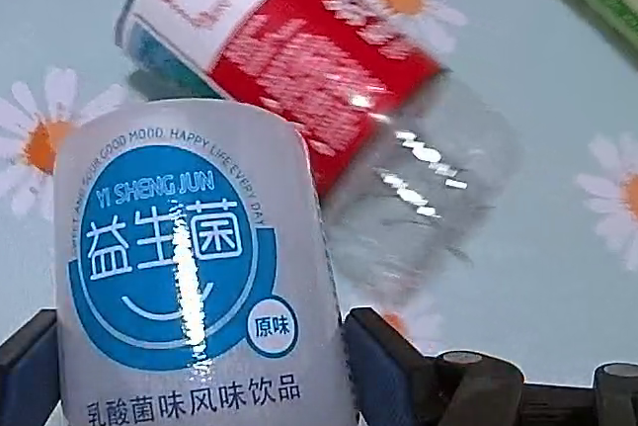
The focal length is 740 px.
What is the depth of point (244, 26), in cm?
20.8
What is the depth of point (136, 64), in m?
0.263
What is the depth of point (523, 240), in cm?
24.5
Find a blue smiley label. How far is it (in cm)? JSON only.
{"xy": [171, 269], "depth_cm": 11.9}
